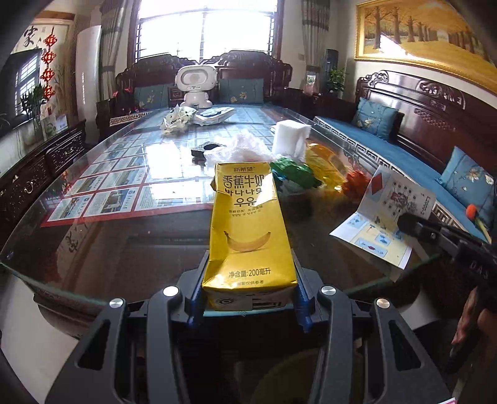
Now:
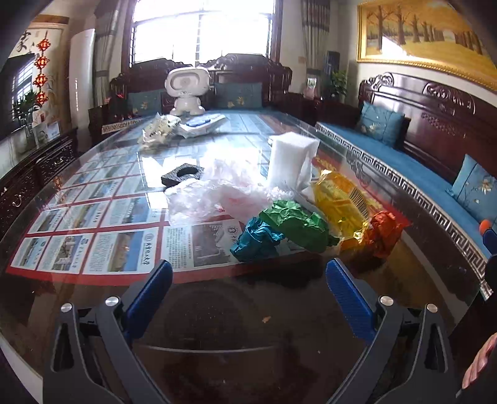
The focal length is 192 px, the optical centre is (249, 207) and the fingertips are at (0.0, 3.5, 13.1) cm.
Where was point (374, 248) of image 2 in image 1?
[350, 196]
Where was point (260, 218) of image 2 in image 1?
[271, 166]
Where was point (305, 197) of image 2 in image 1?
[299, 160]
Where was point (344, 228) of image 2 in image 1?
[328, 183]
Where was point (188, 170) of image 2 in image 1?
[211, 146]
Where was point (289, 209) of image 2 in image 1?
[288, 161]
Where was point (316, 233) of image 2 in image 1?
[306, 175]
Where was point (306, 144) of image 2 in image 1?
[300, 127]
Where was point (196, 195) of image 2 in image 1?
[226, 155]
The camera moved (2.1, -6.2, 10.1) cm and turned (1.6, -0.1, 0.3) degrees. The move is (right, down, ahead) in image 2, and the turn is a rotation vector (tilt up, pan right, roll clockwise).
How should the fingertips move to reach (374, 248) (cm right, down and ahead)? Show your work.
Same point in image 1: (350, 196)
Lens distortion: too large to triangulate
Depth ~ 18.3 cm
Right of the camera ~ 14.4 cm
Down from the camera ~ 4.7 cm
From the fingertips = (right, down, depth) - fingertips = (14.4, 4.7, 18.3) - (0.0, 3.5, 13.1) = (14.4, 1.2, 5.2) cm
Between the fingers? no
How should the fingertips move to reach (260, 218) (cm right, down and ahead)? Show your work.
Same point in image 1: (271, 166)
Lens distortion: small
Corrected for the turn = (271, 166) rotated by (-1.6, 0.1, -0.3) degrees = (271, 171)
Parallax in y = 171 - 218 = -47 px
Pixels from centre = 171 - 207 = -36 px
Depth = (focal length * move down - pixels from centre * move ahead) / parallax = (192 * (-6.2) - (-36) * 10.1) / (-47) = (-1190.4 - (-363.6)) / (-47) = -826.8 / (-47) = 17.6 cm
Right of the camera = (x - centre x) * depth / focal length = (260 - 249) * 17.6 / 192 = 1.0 cm
Down from the camera = (y - centre y) * depth / focal length = (218 - 207) * 17.6 / 192 = 1.0 cm
From the fingertips = (right, down, depth) - fingertips = (1.0, 1.0, 17.6) - (0.0, 3.5, 13.1) = (1.0, -2.5, 4.5) cm
Between the fingers? no
